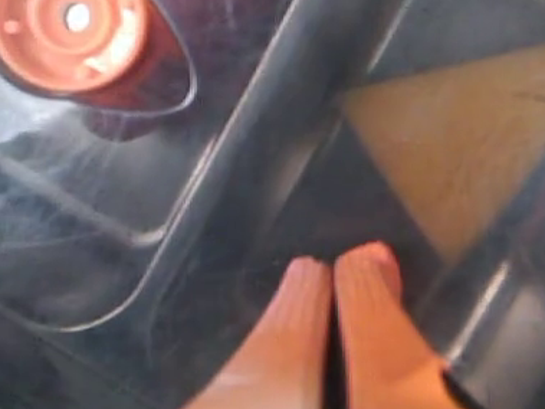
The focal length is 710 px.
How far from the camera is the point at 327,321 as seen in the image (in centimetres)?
9.8

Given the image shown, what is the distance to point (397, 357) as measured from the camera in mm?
87

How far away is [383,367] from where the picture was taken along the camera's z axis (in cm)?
8.4

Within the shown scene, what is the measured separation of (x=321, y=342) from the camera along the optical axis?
0.09m

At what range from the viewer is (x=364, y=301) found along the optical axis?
0.330 feet
